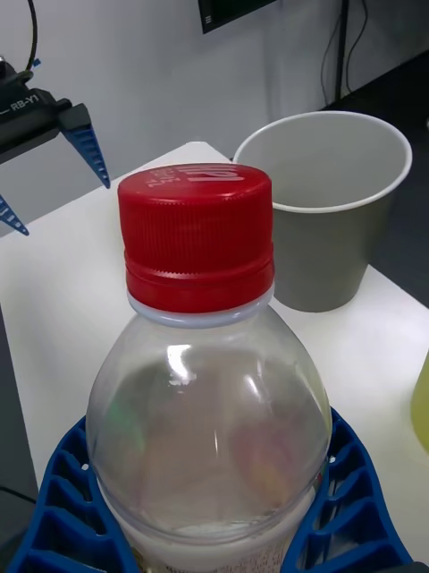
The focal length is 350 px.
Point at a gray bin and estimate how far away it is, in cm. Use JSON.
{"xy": [326, 214], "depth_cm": 36.9}
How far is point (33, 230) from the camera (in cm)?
84.0
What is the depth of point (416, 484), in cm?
39.2
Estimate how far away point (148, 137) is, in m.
1.80
